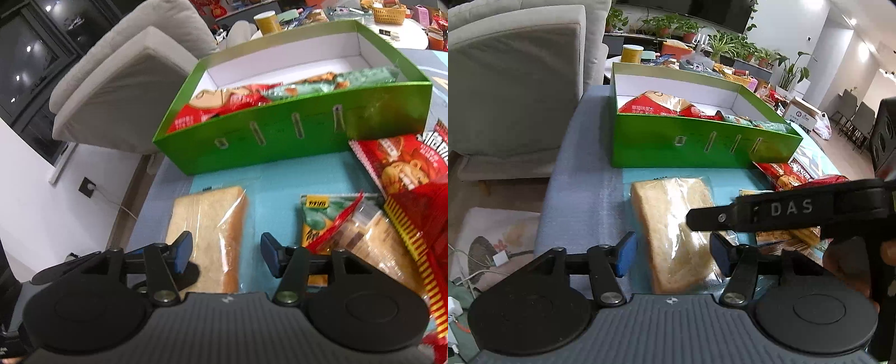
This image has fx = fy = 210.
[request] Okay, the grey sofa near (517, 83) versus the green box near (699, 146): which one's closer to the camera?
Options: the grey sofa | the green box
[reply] the green box
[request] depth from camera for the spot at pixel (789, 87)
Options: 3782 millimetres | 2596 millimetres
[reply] 2596 millimetres
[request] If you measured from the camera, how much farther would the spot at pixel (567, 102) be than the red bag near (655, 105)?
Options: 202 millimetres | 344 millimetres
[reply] 202 millimetres
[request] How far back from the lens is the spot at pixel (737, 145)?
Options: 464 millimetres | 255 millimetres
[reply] 255 millimetres
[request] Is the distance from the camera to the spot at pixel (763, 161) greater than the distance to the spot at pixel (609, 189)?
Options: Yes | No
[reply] Yes
